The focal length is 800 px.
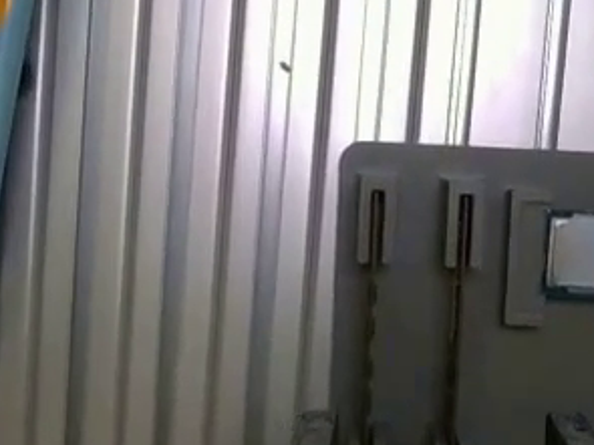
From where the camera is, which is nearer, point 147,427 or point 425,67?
point 425,67

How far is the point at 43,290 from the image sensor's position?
362 millimetres

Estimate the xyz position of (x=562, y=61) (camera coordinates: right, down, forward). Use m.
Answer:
(0.116, -0.071, 0.337)

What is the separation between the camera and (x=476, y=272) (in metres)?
0.337

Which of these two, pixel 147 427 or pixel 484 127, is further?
pixel 147 427

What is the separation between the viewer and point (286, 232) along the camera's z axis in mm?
352

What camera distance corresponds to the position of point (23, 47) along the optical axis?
327 millimetres

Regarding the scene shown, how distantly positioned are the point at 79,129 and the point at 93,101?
14mm

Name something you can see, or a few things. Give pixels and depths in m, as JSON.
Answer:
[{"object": "tray", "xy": [544, 325], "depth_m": 0.339}]

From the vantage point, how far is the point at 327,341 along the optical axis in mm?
354

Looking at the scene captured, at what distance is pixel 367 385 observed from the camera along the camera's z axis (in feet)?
1.129

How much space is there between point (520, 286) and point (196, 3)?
0.606ft

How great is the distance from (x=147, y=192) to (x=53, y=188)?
41 mm

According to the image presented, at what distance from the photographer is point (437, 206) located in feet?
1.105

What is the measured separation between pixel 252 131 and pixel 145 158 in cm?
4.8

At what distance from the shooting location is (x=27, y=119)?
0.356 meters

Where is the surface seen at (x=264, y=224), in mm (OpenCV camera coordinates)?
(-13, 1, 353)
